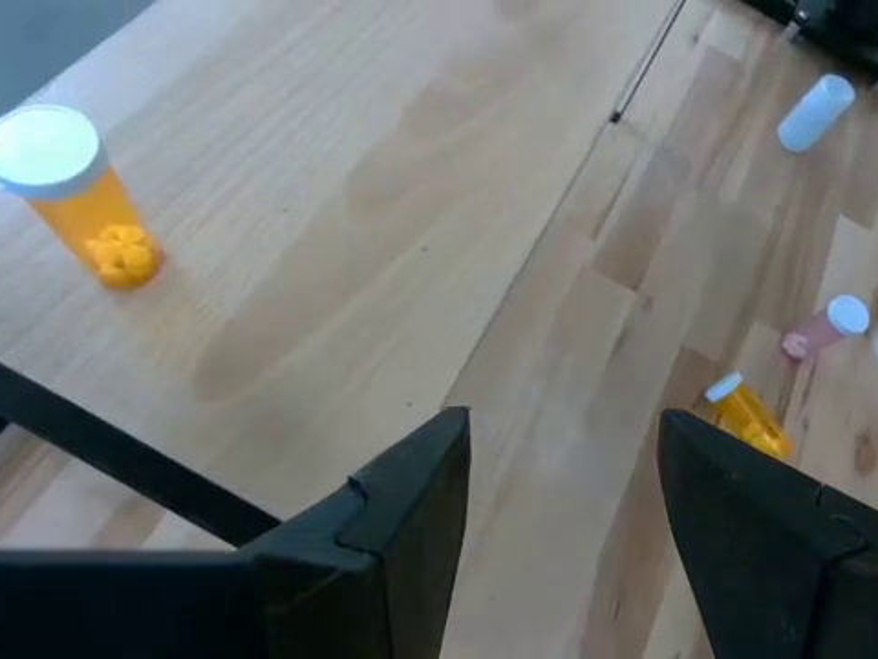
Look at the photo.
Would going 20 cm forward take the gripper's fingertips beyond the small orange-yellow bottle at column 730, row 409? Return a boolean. false
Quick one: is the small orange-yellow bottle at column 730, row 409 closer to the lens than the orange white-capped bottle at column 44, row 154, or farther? farther
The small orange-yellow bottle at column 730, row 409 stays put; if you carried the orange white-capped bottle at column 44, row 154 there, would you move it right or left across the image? right
